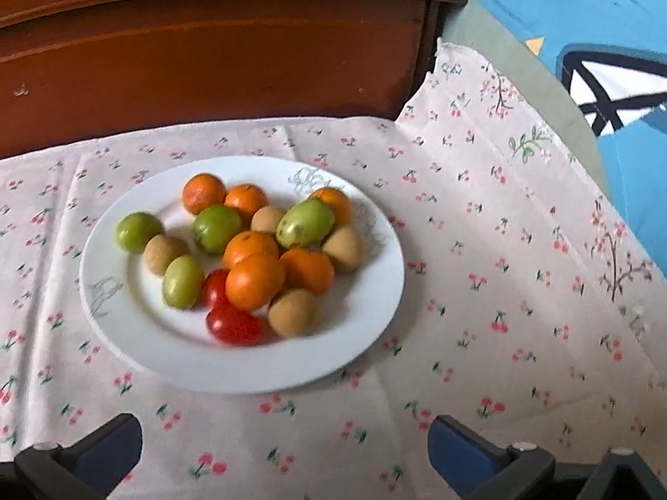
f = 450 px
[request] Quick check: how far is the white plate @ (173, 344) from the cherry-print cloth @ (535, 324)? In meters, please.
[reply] Approximately 0.230 m.
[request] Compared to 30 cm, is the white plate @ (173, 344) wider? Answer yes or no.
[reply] no
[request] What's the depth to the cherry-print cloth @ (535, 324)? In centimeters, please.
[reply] The depth is 27.0 cm.
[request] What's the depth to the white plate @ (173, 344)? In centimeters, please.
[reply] That's 24.1 cm.
